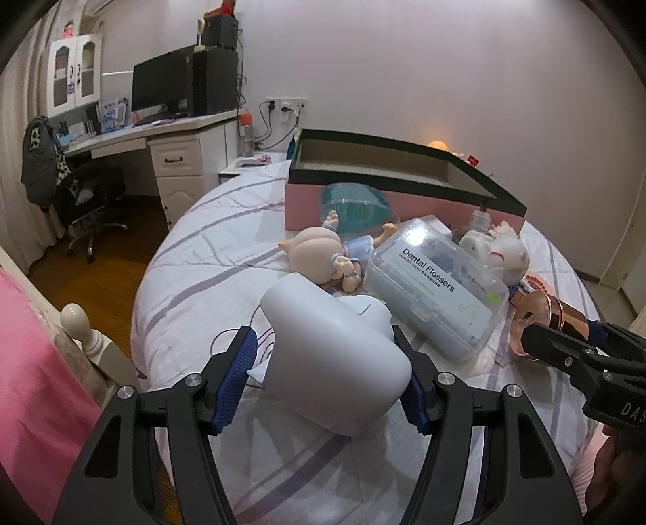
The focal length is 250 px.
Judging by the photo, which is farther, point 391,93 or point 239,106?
point 239,106

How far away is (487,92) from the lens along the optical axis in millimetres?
918

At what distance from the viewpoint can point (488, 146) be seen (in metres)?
1.128

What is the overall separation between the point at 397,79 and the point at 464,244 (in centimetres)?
133.1

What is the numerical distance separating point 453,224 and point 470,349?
0.155 metres

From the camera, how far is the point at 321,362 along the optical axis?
0.071m

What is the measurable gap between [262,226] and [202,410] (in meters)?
0.184

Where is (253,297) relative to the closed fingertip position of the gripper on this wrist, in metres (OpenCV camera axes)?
(-0.041, -0.014, 0.027)

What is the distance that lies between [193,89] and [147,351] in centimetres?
127.6

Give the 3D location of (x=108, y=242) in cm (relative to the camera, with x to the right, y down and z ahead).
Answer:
(-146.3, -15.8, 128.4)

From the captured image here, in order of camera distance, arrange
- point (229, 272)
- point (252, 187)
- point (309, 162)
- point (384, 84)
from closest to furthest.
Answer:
point (229, 272) → point (252, 187) → point (309, 162) → point (384, 84)

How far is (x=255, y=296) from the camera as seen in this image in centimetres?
15.8

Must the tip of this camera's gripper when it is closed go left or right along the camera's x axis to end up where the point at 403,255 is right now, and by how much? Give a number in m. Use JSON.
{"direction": "right", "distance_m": 0.052}

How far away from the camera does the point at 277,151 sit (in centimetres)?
136.9

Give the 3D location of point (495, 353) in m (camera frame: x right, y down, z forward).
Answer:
(0.123, 0.060, 0.131)

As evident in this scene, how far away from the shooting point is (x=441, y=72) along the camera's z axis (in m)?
0.929

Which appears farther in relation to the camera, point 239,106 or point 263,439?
point 239,106

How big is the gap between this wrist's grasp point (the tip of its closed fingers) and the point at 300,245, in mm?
59

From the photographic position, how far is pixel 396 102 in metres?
1.103

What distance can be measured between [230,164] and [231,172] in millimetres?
114

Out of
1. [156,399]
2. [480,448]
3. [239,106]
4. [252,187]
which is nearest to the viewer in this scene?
[156,399]

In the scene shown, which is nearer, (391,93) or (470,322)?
(470,322)

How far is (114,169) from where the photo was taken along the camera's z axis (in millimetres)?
1189

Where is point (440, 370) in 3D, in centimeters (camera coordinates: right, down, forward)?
(7.2, 6.1, 12.3)

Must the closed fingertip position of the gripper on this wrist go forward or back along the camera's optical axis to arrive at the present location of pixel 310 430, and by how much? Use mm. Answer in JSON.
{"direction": "back", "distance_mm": 34}

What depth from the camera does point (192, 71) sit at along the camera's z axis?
804mm

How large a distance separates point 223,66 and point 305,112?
0.542m
